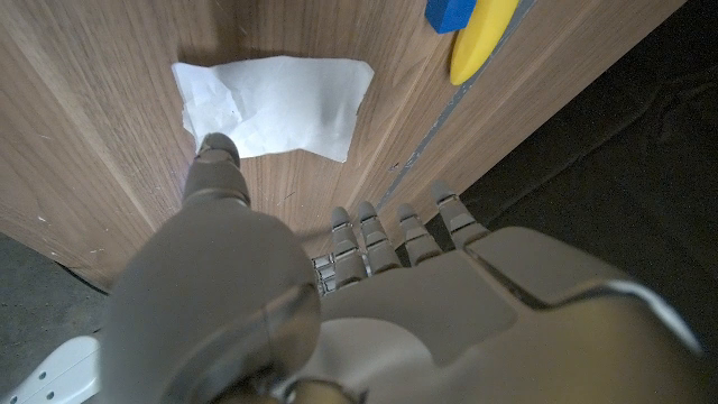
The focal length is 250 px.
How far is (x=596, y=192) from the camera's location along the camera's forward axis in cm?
41.9

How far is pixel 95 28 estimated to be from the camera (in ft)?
0.47

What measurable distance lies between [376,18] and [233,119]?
14.1 centimetres

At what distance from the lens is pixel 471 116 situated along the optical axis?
355mm

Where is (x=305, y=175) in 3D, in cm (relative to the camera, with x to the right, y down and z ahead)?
(-6.5, -4.1, 33.7)

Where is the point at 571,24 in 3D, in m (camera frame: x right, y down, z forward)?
(0.237, -0.184, 0.271)

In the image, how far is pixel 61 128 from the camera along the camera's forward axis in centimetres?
18.1

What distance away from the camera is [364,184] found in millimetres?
419

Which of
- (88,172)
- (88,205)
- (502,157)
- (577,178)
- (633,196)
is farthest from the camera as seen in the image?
(502,157)

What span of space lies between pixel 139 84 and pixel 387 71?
19.8 cm

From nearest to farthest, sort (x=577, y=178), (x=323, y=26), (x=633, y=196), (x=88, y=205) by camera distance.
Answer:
(x=323, y=26), (x=88, y=205), (x=633, y=196), (x=577, y=178)

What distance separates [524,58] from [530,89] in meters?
0.08

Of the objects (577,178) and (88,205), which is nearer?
(88,205)

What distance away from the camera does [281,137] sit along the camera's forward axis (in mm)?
258

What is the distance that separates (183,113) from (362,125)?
175 millimetres

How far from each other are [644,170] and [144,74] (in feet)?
1.99

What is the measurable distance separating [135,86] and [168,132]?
1.70 inches

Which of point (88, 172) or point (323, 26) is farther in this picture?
point (88, 172)

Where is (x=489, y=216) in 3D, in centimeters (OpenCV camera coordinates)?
(32.7, 1.6, 60.0)

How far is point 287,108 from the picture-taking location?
0.23 metres

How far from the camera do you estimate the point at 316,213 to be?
45.1 centimetres

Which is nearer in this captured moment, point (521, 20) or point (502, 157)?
point (521, 20)

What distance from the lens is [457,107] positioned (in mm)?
327
